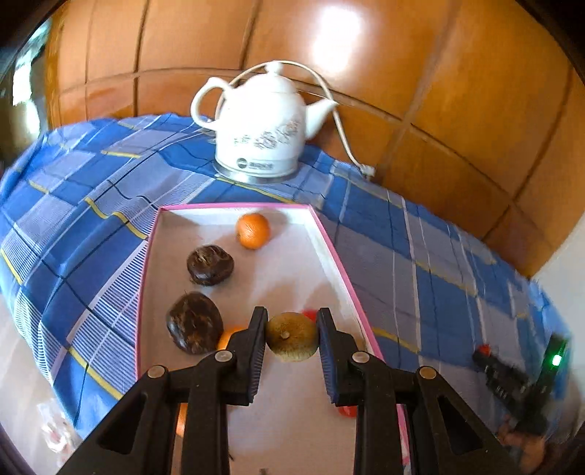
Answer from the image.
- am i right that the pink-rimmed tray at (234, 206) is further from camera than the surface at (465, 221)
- No
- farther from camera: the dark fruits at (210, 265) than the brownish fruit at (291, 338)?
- Yes
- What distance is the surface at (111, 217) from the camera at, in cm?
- 20.8 centimetres
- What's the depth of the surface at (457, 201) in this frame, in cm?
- 44.4 centimetres
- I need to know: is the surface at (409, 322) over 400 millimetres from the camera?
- No
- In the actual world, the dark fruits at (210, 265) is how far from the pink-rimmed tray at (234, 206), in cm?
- 8.7 centimetres
